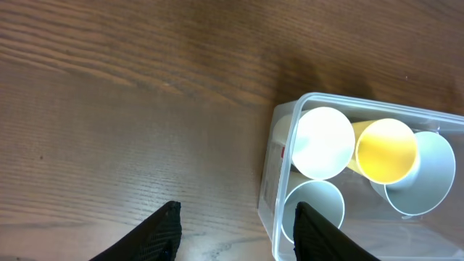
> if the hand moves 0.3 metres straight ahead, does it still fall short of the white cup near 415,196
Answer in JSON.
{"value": false}
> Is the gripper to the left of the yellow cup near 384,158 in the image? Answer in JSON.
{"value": true}
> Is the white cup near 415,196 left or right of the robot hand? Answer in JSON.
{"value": "right"}
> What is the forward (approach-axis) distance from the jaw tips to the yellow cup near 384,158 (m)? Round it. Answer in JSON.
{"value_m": 0.17}
